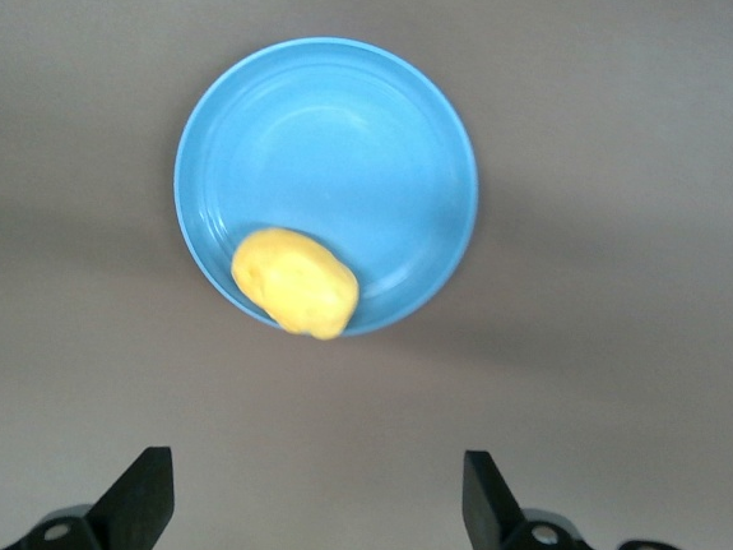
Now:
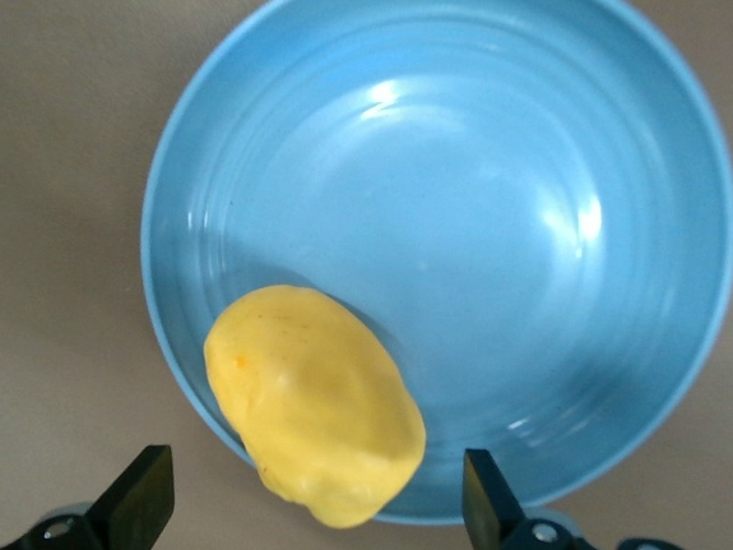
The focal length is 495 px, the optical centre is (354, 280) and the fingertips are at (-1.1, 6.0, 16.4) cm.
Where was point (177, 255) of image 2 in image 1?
[201, 234]
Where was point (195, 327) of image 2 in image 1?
[223, 267]
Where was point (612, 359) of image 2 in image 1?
[441, 210]
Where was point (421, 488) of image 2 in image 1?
[363, 313]
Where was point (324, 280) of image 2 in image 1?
[279, 220]
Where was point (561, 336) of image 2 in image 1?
[412, 207]
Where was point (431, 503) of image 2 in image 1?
[370, 318]
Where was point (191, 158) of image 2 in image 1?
[191, 183]
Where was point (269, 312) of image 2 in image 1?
[256, 245]
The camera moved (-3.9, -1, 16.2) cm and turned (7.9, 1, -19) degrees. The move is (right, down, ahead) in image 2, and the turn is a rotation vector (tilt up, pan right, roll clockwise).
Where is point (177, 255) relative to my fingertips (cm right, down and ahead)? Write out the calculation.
In image 1: (201, 234)
Lens distortion: small
Corrected for the turn = (201, 234) rotated by (-7.9, -1, 19) degrees = (205, 253)
Parallax in x = 205 - 177 = 28 px
Pixels from centre = 205 - 354 = -149 px
Depth = (focal length * move right - pixels from centre * move ahead) / parallax = (495 * (-3.9) - (-149) * 16.2) / 28 = (-1930.5 - (-2413.8)) / 28 = 483.3 / 28 = 17.3 cm
Right of the camera = (x - centre x) * depth / focal length = (177 - 354) * 17.3 / 495 = -6.2 cm
Down from the camera = (y - centre y) * depth / focal length = (255 - 280) * 17.3 / 495 = -0.9 cm
Offset = (right, down, depth) - fingertips = (-6.2, -0.9, 17.3) - (-1.1, 6.0, 16.4) = (-5.1, -6.9, 0.9) cm
Between the fingers? no
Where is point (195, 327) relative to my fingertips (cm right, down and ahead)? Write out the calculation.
In image 1: (223, 267)
Lens distortion: small
Corrected for the turn = (223, 267) rotated by (-7.9, -1, 19) degrees = (214, 291)
Parallax in y = 291 - 327 = -36 px
Pixels from centre = 291 - 280 = 11 px
Depth = (focal length * move down - pixels from centre * move ahead) / parallax = (495 * (-1) - 11 * 16.2) / (-36) = (-495 - 178.2) / (-36) = -673.2 / (-36) = 18.7 cm
Right of the camera = (x - centre x) * depth / focal length = (195 - 354) * 18.7 / 495 = -6.0 cm
Down from the camera = (y - centre y) * depth / focal length = (327 - 280) * 18.7 / 495 = 1.8 cm
Offset = (right, down, depth) - fingertips = (-6.0, 1.8, 18.7) - (-1.1, 6.0, 16.4) = (-4.9, -4.2, 2.3) cm
Between the fingers? no
